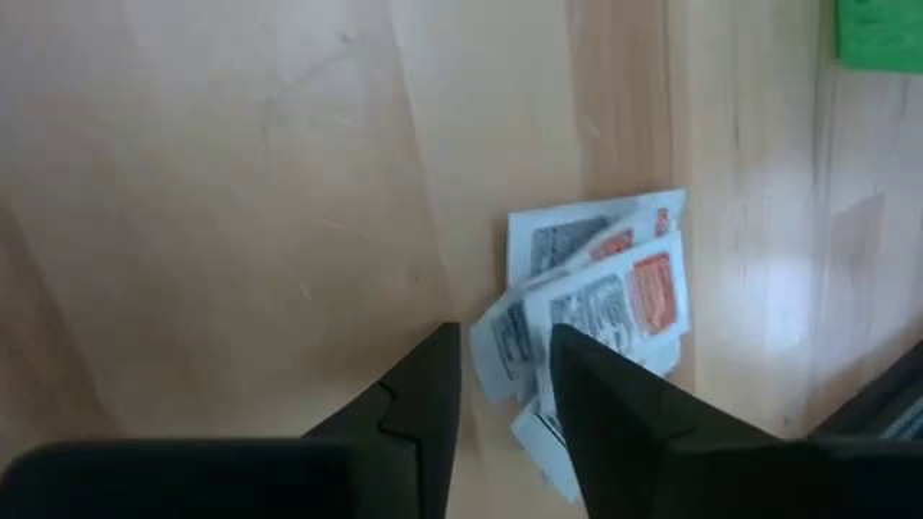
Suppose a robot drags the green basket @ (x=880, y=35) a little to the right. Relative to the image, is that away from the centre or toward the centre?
Away from the centre.
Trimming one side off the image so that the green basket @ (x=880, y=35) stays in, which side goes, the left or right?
Left.
